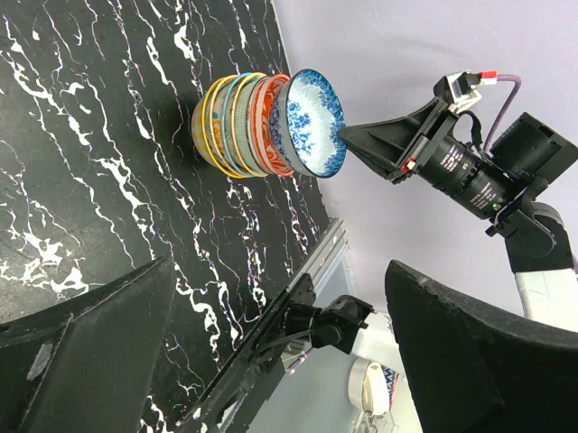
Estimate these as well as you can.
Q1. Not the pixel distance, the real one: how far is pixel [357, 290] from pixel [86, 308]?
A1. 0.892 metres or so.

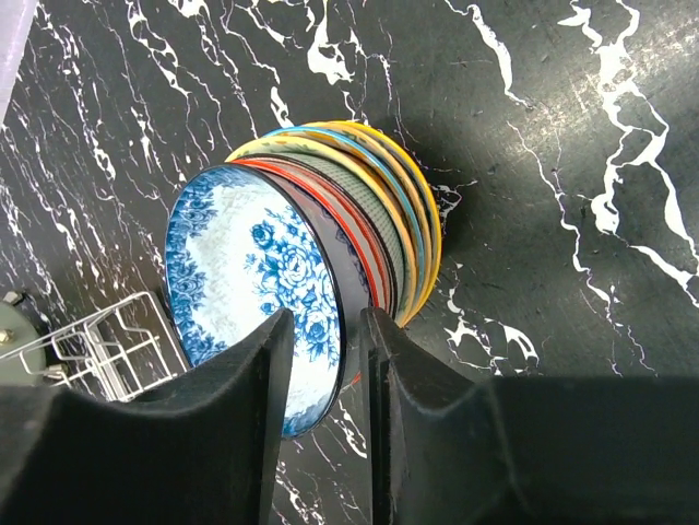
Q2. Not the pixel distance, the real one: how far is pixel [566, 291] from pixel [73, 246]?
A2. 0.594 metres or so.

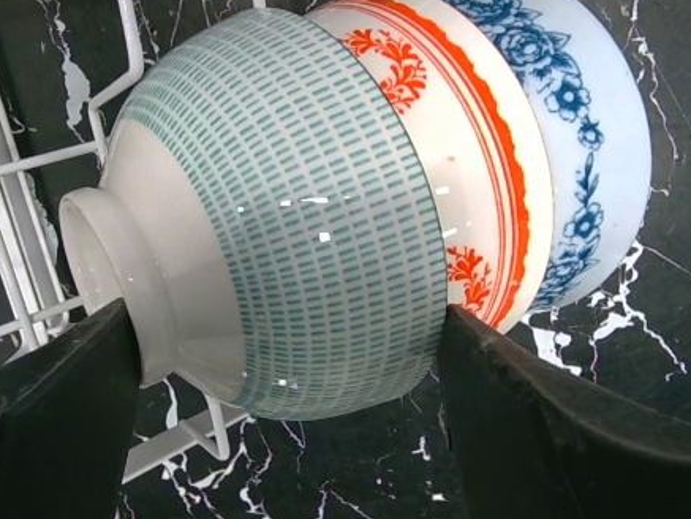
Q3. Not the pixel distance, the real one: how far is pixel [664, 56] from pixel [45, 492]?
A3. 0.269 metres or so.

